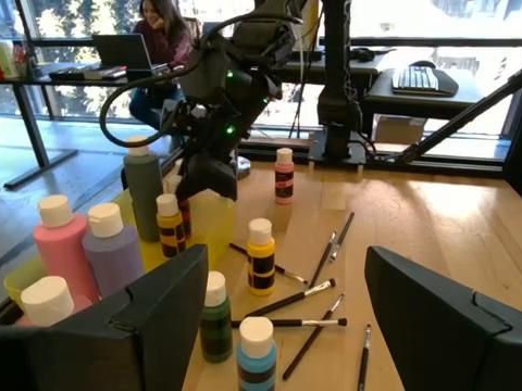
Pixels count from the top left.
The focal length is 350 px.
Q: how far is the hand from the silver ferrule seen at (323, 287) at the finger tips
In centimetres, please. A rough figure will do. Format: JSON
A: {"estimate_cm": 37}
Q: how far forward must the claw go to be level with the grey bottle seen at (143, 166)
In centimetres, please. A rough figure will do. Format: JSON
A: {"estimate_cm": 38}
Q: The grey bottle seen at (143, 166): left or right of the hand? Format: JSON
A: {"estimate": "left"}
